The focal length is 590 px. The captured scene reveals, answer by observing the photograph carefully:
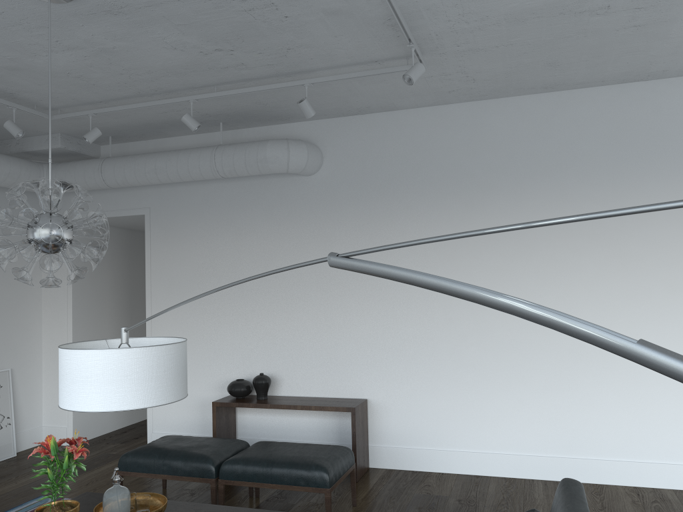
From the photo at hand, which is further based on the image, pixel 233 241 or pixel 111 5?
pixel 233 241

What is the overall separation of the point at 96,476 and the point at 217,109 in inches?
136

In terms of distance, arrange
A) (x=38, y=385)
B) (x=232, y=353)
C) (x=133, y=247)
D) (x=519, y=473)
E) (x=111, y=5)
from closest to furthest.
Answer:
1. (x=111, y=5)
2. (x=519, y=473)
3. (x=232, y=353)
4. (x=38, y=385)
5. (x=133, y=247)

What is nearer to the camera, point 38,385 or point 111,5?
point 111,5

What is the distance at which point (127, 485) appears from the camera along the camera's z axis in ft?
16.4

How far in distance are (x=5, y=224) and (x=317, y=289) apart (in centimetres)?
315

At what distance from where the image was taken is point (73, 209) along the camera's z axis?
293 centimetres

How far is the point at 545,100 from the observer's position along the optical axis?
4.99 meters

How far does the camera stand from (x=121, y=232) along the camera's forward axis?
725 cm

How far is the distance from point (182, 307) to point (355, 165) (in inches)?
89.4

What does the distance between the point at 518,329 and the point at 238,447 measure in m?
2.48

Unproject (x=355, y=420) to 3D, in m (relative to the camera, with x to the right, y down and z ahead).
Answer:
(0.12, 1.38, 4.96)

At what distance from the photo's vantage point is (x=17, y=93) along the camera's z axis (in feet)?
15.3

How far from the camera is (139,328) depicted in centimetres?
752

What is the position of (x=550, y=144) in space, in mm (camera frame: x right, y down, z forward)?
(1755, -938, 4964)

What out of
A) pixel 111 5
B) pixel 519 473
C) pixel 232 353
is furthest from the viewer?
pixel 232 353

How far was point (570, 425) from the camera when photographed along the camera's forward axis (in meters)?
4.83

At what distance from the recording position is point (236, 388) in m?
5.44

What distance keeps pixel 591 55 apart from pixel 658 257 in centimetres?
168

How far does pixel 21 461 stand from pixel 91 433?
2.84 ft

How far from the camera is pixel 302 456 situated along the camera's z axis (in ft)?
13.4

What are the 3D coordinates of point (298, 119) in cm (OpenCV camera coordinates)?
(-41, -129, 560)

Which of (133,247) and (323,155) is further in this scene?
(133,247)
